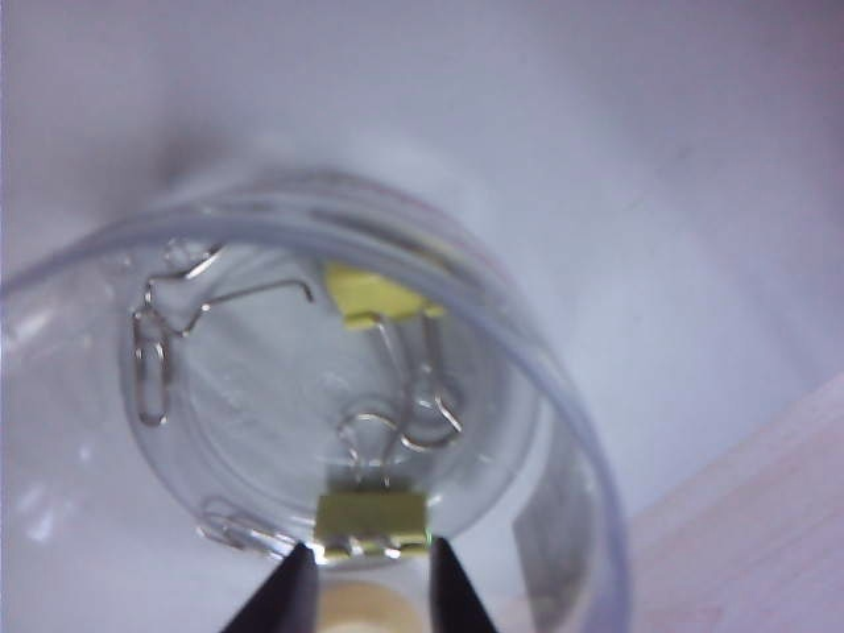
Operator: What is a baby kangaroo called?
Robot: A joey
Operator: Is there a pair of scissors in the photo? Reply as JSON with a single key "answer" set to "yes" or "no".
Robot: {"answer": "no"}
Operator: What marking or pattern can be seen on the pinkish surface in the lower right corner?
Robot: It has faint, streaky lines that look a bit like wood grain.
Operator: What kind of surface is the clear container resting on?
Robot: It is resting on a plain, pale whitish surface.
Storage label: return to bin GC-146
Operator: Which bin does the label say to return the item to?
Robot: Bin GC-146
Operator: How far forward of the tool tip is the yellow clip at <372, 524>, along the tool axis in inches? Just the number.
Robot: 1.4
